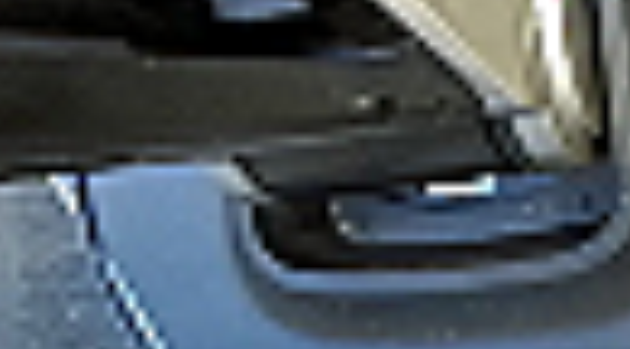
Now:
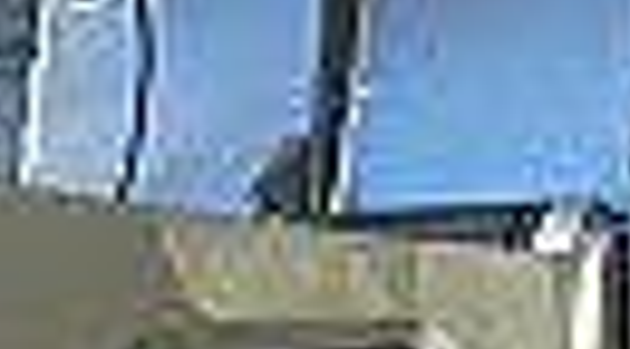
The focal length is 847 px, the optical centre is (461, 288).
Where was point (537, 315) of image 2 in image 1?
out of view
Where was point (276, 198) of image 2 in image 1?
out of view
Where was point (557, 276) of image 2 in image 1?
out of view
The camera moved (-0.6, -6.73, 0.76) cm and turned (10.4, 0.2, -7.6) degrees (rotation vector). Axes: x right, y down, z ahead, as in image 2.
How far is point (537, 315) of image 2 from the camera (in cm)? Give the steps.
In image 1: out of view, so can't triangulate
Depth by eye ≈ 31.3 cm
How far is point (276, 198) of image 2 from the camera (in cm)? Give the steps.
In image 1: out of view, so can't triangulate
Depth by eye ≈ 47.1 cm
